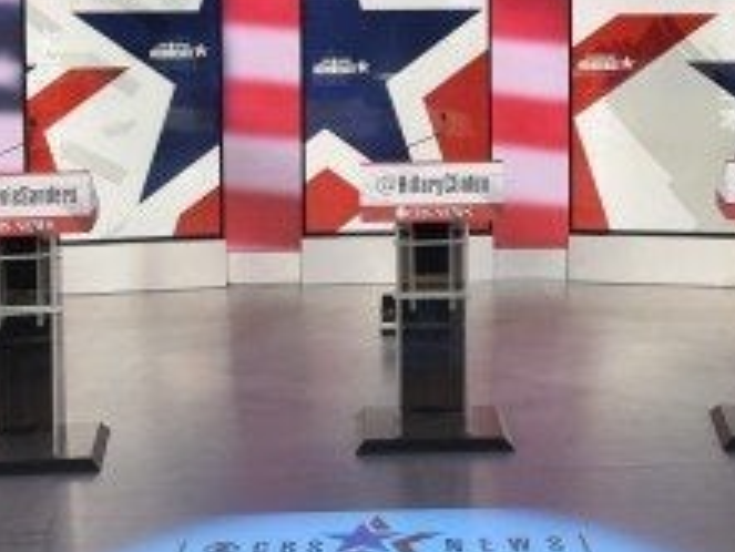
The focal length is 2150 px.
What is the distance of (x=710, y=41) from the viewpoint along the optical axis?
11811mm

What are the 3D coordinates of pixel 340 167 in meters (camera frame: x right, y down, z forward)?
(-0.15, -0.62, 12.23)

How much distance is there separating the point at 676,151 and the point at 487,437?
183 inches

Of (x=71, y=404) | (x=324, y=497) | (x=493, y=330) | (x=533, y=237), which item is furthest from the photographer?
(x=533, y=237)

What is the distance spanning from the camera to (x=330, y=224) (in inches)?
484

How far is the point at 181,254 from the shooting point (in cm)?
1218

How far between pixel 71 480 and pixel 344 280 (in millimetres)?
5122

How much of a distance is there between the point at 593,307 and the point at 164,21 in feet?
9.46

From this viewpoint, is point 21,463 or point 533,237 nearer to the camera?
point 21,463

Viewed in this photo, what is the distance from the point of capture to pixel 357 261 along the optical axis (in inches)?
485

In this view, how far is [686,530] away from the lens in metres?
6.49

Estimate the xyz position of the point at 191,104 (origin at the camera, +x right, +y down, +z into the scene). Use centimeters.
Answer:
(-98, -96, 1203)

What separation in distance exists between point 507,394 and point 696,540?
2.46 m

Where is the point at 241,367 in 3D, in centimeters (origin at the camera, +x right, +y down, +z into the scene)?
(-56, 40, 955)

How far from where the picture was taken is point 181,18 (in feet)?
39.2

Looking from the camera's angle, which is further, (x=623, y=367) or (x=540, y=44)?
(x=540, y=44)

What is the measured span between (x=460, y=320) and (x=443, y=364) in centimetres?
18

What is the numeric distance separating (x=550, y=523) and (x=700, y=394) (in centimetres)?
230

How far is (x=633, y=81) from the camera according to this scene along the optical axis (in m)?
12.0

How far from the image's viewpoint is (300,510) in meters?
6.80

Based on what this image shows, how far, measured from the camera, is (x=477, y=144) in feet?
40.1

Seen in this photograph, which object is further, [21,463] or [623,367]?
[623,367]

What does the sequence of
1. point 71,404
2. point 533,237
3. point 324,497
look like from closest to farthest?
1. point 324,497
2. point 71,404
3. point 533,237
